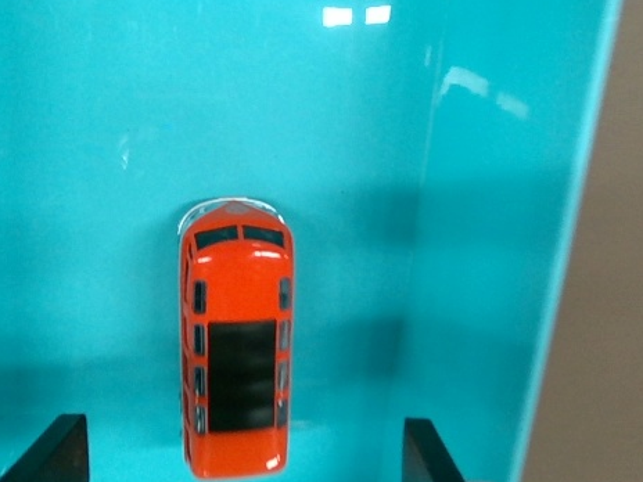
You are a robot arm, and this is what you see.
Depth aside, aligning with the box at column 491, row 204 needs a move of 9 cm to the right and 7 cm up.
The range from the camera to the box at column 491, row 204 is 22 cm.
